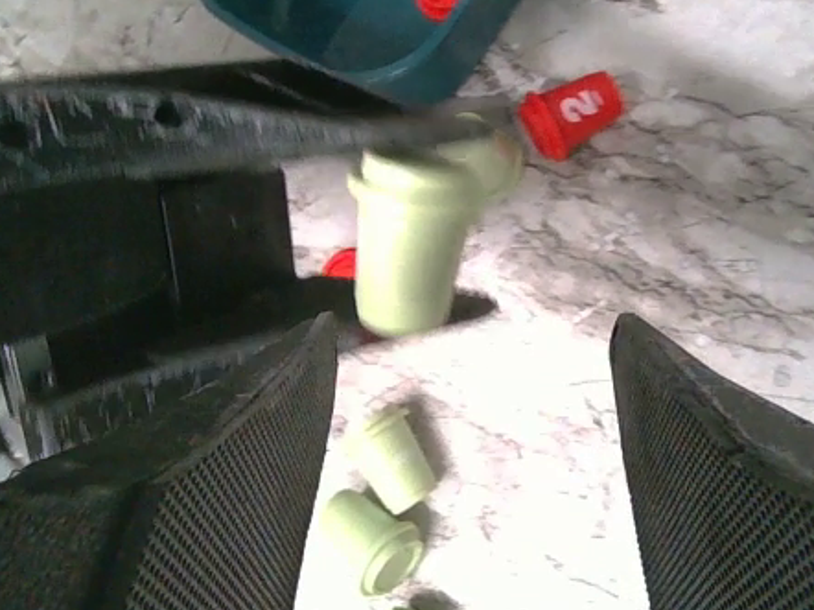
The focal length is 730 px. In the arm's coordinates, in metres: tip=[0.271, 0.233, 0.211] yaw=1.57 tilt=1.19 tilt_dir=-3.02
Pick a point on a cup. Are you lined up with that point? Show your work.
Cup: pixel (380, 546)
Where the gripper would land if it went straight down: (597, 413)
Error right in the picture ≈ -0.091 m
Error up in the picture ≈ -0.056 m
Picture right, in the arm's axes = (cos(yaw), sin(yaw)) = (cos(1.57), sin(1.57)) = (0.001, 1.000)
Picture up, in the arm's axes = (-sin(yaw), cos(yaw)) = (-1.000, 0.001)
Move = error right × picture right + error up × picture up = -0.091 × (0.001, 1.000) + (-0.056) × (-1.000, 0.001) = (0.056, -0.091) m
New position = tip + move = (0.271, 0.233) + (0.056, -0.091) = (0.327, 0.142) m
Distance to move = √(0.056² + (-0.091)²) = 0.107 m
Lined up (within 0.02 m)? 0.107 ≥ 0.02, so no
